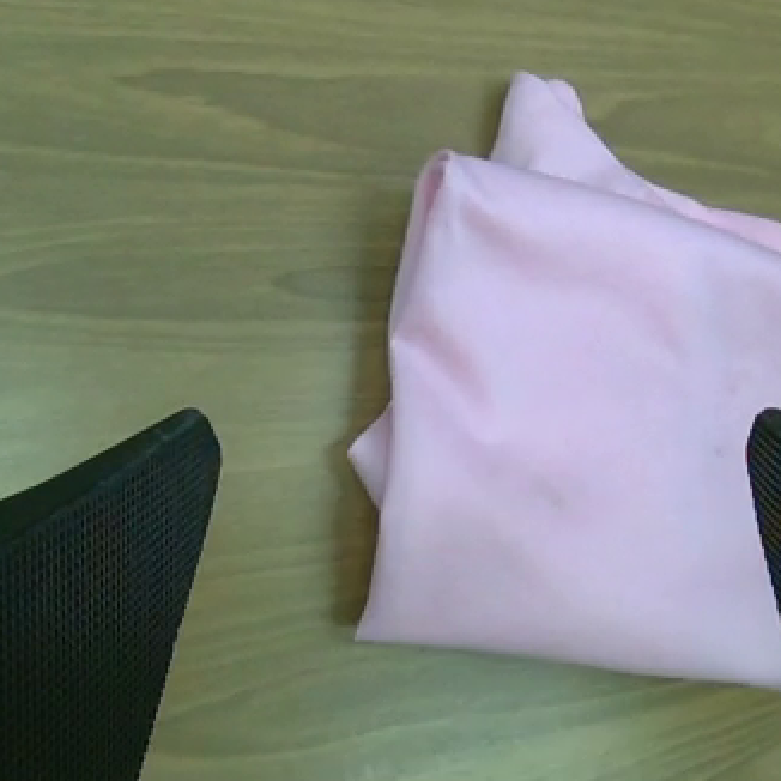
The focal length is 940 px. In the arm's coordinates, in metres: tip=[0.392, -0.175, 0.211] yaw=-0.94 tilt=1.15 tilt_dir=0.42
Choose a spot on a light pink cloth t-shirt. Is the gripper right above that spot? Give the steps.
Light pink cloth t-shirt: at (597, 327)
Spot straight below the gripper: (254, 486)
Gap right in the image ~ 0.123 m
Gap up in the image ~ 0.063 m
Image right, in the arm's axes = (cos(yaw), sin(yaw)) = (cos(-0.94), sin(-0.94)) = (0.590, -0.808)
Image up, in the arm's axes = (-sin(yaw), cos(yaw)) = (0.808, 0.590)
Move = gap right * image right + gap up * image up = 0.123 * (0.590, -0.808) + 0.063 * (0.808, 0.590) = (0.123, -0.062) m
Goal = tip + move = (0.392, -0.175) + (0.123, -0.062) = (0.515, -0.237) m
Length of the move = sqrt(0.123**2 + (-0.062)**2) = 0.138 m
Lined up (within 0.02 m)? 0.138 >= 0.02, so no
